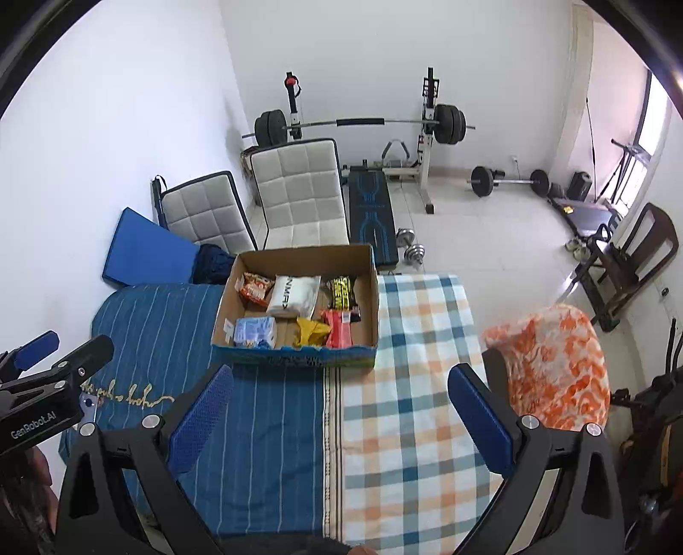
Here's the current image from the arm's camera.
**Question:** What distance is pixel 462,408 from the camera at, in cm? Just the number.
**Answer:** 9.4

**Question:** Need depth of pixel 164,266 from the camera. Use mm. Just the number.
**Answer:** 922

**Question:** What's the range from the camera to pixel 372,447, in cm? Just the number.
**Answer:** 44.8

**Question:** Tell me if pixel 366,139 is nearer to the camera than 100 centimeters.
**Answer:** Nope.

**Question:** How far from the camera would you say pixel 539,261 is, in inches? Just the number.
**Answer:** 62.4

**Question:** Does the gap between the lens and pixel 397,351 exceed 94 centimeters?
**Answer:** Nope.

